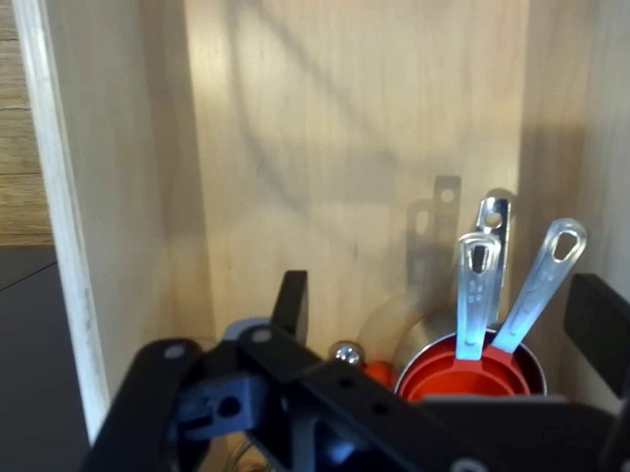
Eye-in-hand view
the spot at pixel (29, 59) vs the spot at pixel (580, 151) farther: the spot at pixel (580, 151)
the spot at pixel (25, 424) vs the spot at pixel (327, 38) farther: the spot at pixel (25, 424)
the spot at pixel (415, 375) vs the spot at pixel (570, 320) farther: the spot at pixel (415, 375)
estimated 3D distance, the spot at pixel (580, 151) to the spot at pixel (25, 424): 48.0 cm
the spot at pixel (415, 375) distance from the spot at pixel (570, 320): 13.1 cm
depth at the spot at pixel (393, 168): 27.7 cm
